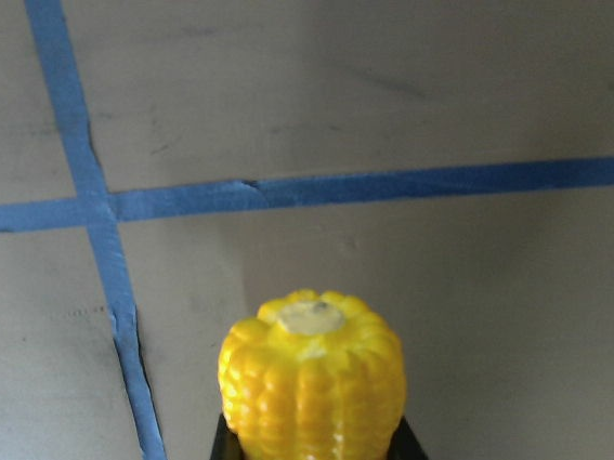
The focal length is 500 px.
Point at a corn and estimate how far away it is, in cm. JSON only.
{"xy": [314, 389], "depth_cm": 12.1}
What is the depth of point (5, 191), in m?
0.16
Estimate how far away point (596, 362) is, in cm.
19.3
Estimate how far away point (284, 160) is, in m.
0.15
